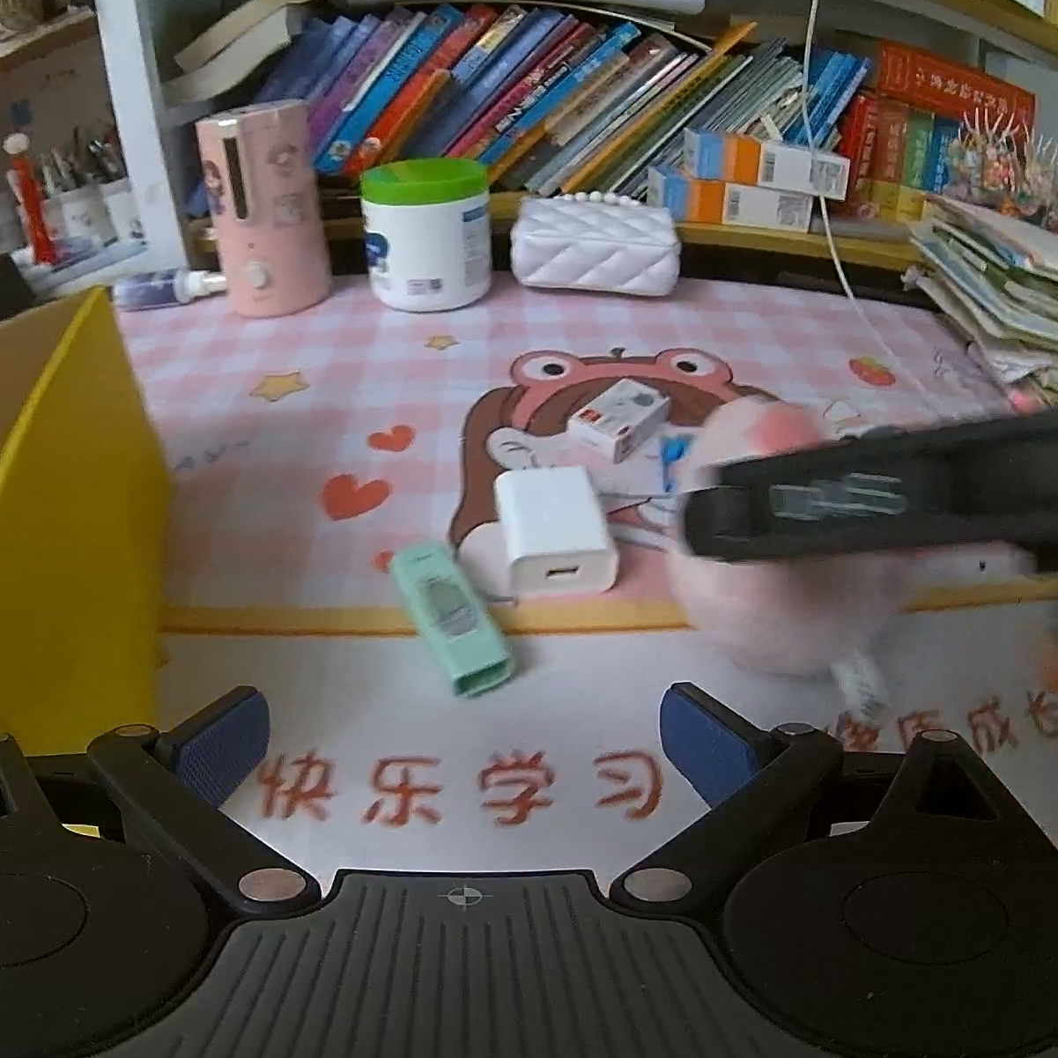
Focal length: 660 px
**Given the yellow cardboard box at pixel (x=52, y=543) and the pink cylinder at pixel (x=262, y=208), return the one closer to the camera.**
the yellow cardboard box

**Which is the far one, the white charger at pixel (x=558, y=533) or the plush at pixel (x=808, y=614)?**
the white charger

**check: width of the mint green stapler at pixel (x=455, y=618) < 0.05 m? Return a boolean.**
true

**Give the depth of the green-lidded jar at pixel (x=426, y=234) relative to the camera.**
0.43 m

